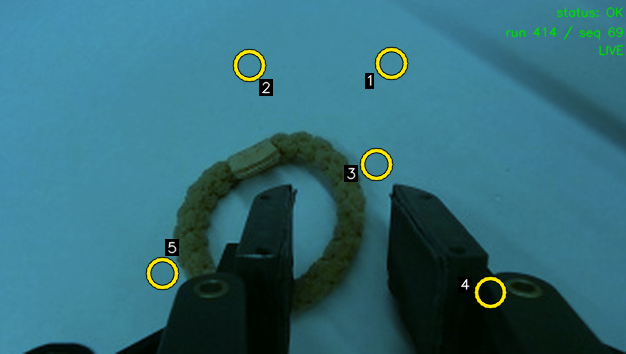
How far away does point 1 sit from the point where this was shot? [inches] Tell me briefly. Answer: Its depth is about 5.9 in.
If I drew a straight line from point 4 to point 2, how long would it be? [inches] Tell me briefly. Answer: Straight line: 4.9 in.
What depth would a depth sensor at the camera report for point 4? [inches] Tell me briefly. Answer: About 2.6 in from the camera.
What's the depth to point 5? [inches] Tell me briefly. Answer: Maybe 4.7 in.
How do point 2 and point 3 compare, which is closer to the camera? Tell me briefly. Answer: Point 3 is closer to the camera.
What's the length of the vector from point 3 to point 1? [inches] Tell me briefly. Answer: Straight line: 1.7 in.
